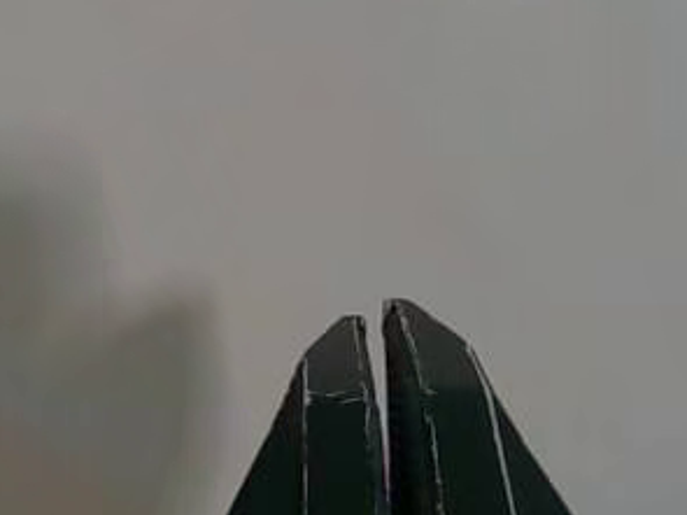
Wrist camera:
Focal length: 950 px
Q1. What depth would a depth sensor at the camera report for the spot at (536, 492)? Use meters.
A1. 0.08 m.

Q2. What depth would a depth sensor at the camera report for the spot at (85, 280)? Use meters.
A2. 0.21 m.

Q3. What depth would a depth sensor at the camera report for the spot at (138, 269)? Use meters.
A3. 0.21 m.

